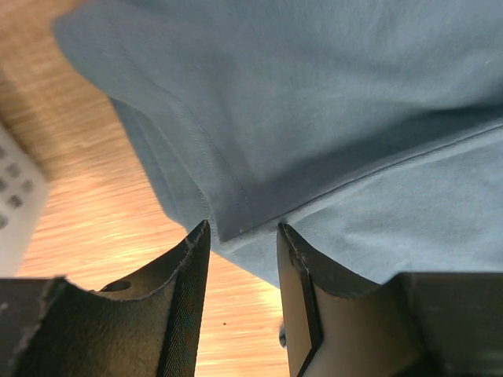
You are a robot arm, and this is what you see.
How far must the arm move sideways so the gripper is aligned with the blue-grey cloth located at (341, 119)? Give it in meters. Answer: 0.045 m to the right
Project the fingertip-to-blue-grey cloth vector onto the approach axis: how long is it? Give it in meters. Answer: 0.035 m
